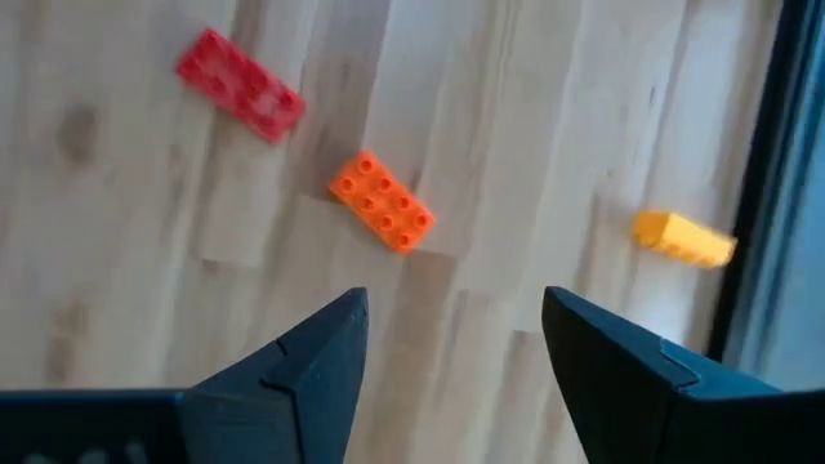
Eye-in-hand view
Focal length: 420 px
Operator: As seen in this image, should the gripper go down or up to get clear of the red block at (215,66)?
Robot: down
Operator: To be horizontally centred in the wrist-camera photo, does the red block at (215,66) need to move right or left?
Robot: right
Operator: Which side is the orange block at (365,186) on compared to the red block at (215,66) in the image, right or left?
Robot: right
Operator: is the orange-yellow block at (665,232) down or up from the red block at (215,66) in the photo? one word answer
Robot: down
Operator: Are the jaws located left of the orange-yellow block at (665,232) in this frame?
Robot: yes
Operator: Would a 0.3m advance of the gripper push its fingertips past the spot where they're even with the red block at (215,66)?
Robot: yes
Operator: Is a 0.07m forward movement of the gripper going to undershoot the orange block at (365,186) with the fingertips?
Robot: yes
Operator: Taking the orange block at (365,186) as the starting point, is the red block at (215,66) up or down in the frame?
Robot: up
